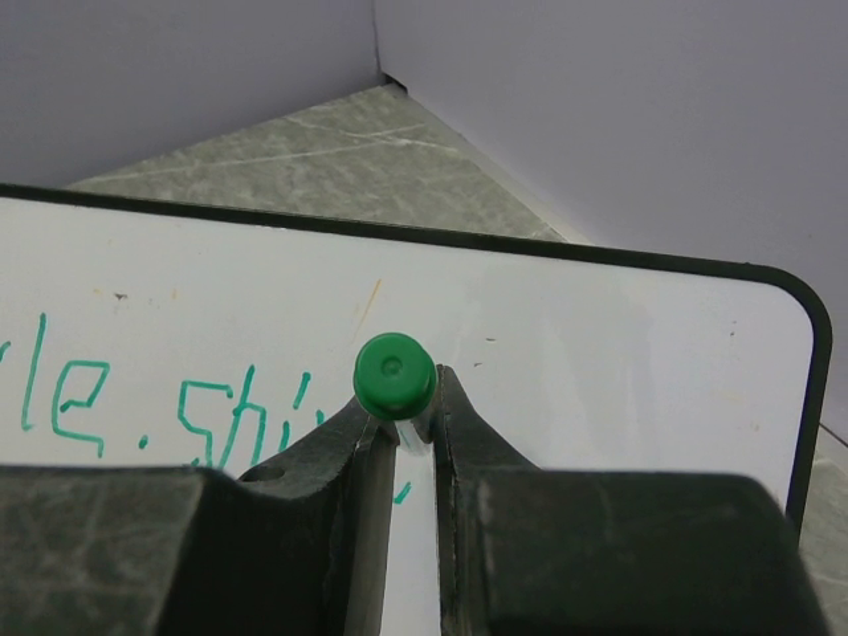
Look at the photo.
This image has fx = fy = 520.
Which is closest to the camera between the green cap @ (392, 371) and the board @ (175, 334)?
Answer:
the green cap
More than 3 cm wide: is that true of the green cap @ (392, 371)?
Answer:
no
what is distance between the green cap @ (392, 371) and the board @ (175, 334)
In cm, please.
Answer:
~15.4 cm
